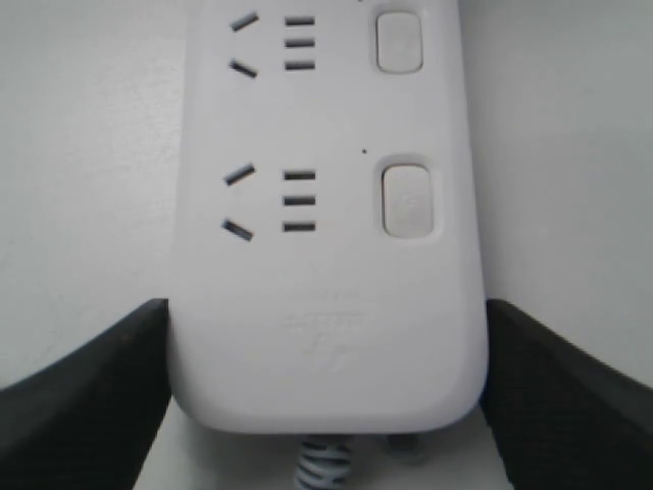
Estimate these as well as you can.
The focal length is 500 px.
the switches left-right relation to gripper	right
